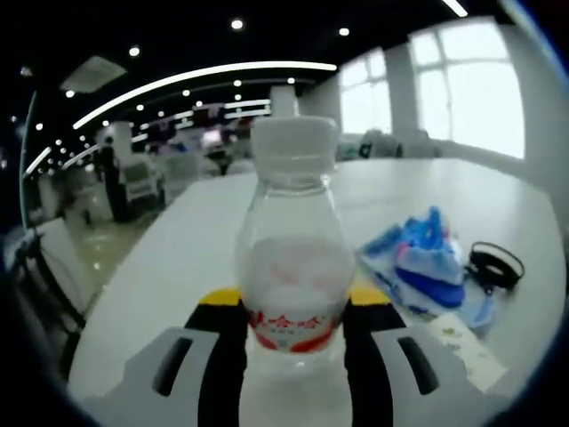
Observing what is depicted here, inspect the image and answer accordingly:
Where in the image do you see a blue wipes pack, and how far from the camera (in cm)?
(428, 268), 16.6 cm

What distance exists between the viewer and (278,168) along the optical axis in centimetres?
6.3

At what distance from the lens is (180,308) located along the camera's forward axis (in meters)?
0.18

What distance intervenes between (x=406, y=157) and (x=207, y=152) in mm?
2924

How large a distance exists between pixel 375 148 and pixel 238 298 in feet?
7.93

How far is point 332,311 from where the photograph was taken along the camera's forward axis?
0.07m

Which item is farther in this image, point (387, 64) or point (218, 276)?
point (387, 64)

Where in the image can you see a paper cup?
(467,342)

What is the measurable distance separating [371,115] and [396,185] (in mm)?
3332

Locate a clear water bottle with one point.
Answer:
(292, 268)

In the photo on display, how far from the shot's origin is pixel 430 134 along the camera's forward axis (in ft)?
6.60

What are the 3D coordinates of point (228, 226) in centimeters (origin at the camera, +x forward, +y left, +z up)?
(38.7, 13.5, -3.8)

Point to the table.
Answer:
(177, 268)

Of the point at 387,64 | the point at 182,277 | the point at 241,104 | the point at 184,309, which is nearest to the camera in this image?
the point at 184,309

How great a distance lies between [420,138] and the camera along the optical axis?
1311mm

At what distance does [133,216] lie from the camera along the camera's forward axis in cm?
228.4

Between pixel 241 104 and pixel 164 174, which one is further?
pixel 241 104

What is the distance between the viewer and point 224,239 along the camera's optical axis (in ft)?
1.10

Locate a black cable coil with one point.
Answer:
(496, 266)

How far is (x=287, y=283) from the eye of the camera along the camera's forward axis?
72 mm

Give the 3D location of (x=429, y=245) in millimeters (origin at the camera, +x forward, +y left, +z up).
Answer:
(184, -169, -45)

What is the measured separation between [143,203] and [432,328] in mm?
2955
